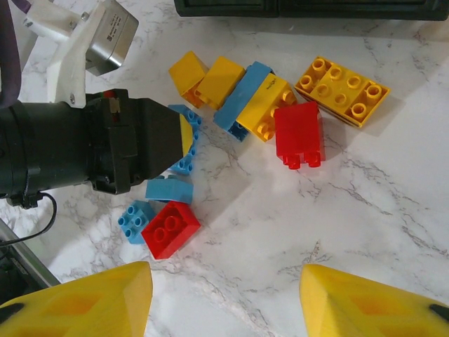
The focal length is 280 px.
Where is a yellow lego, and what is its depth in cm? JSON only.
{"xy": [349, 95], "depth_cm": 20.4}
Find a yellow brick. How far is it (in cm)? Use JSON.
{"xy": [219, 83], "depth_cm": 24.7}
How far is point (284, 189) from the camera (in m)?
0.23
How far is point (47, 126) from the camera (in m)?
0.16
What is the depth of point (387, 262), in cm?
18.7
